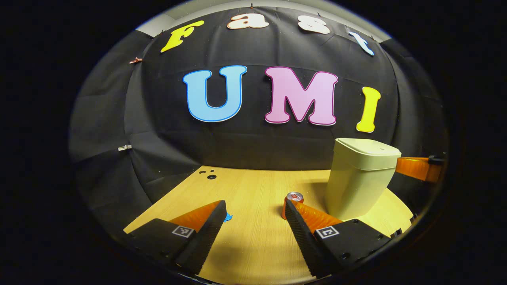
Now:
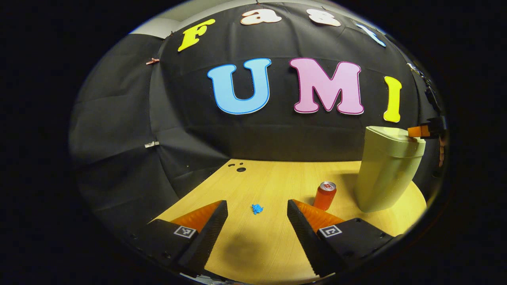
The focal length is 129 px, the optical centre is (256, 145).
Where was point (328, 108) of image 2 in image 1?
[299, 119]
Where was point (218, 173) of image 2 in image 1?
[189, 180]
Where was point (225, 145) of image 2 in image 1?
[196, 152]
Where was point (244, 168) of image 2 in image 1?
[215, 176]
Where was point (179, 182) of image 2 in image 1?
[151, 187]
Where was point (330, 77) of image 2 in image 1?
[304, 88]
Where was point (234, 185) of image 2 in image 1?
[205, 192]
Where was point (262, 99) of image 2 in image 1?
[234, 108]
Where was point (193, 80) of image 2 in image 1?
[169, 84]
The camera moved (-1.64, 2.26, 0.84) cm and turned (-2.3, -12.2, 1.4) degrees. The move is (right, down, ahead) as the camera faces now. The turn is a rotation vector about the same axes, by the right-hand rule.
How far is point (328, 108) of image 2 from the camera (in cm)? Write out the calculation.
Match in image 1: (299, 119)
Lens distortion: too large to triangulate
Depth ≈ 50.1 cm
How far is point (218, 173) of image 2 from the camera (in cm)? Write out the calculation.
Match in image 1: (189, 180)
Lens distortion: too large to triangulate
Depth ≈ 69.1 cm
